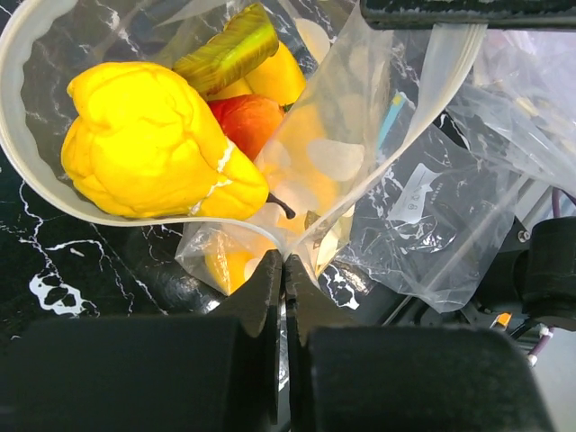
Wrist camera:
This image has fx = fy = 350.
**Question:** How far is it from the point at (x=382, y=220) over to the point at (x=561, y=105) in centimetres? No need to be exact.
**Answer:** 21 centimeters

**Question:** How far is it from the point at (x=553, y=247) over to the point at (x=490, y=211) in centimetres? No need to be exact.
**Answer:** 12 centimeters

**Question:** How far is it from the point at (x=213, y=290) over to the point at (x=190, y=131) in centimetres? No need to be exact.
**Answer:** 19 centimeters

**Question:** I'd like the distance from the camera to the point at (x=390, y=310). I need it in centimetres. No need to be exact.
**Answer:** 36 centimeters

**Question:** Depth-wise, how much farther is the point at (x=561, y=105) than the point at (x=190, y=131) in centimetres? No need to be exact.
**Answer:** 21 centimeters

